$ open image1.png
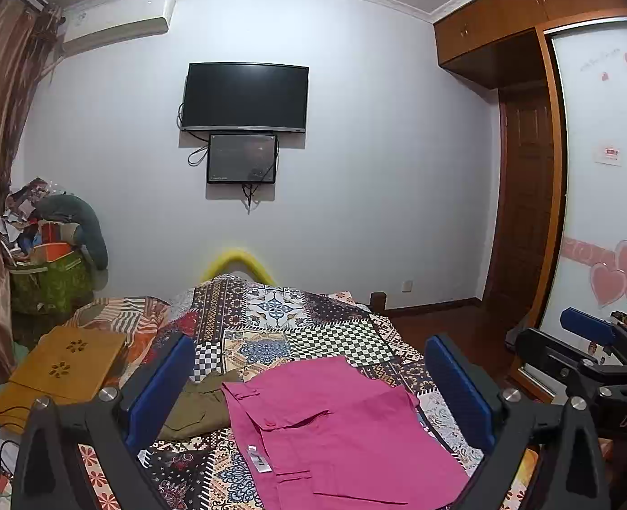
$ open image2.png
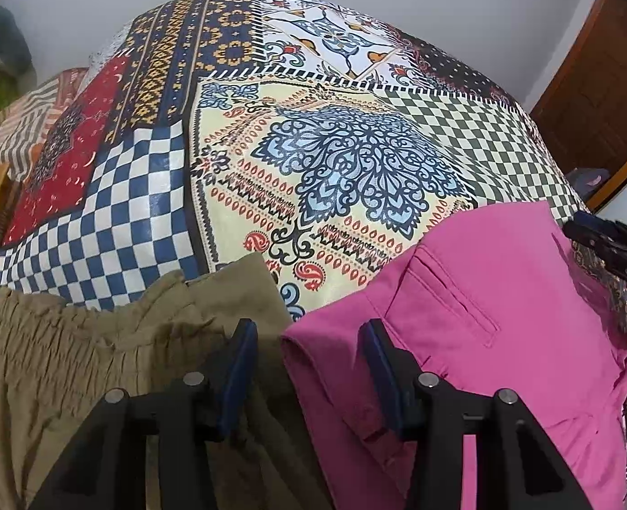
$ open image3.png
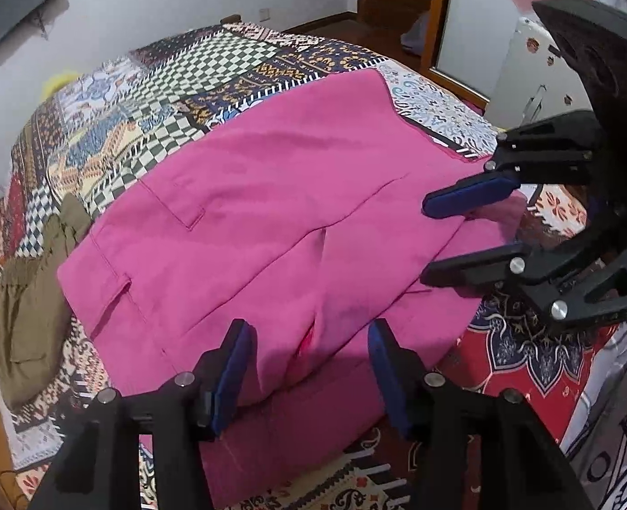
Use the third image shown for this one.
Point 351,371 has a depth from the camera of 0.11 m.
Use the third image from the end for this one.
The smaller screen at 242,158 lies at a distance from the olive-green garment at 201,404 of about 1.31 m.
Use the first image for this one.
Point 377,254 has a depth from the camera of 1.91 m.
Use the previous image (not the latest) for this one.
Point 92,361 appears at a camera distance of 0.10 m.
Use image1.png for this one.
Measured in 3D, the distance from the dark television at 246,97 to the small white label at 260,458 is 1.62 m.
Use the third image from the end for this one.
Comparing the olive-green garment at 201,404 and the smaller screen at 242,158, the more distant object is the smaller screen.
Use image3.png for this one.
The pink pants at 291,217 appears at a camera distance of 0.15 m.
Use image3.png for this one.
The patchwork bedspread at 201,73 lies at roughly 0.37 m from the camera.
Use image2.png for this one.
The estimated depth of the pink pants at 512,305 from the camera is 0.12 m.
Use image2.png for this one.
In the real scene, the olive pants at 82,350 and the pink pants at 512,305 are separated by 0.23 m, point to point.
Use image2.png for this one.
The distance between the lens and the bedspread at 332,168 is 0.16 m.
